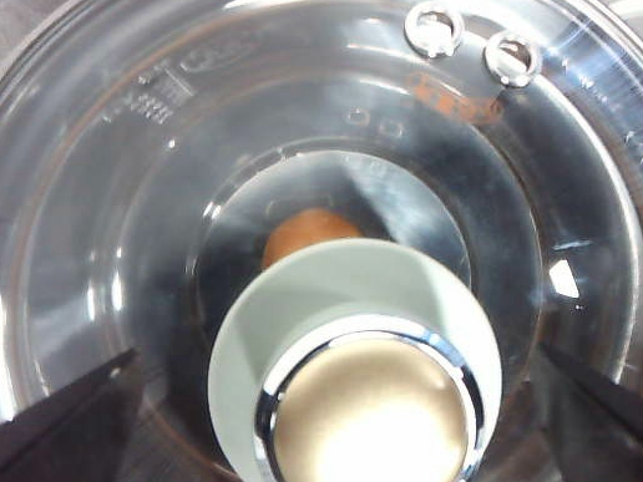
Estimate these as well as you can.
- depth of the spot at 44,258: 192 millimeters
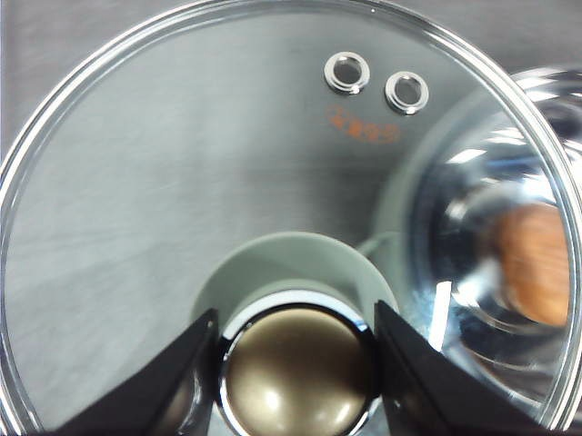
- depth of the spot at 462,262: 345 millimeters
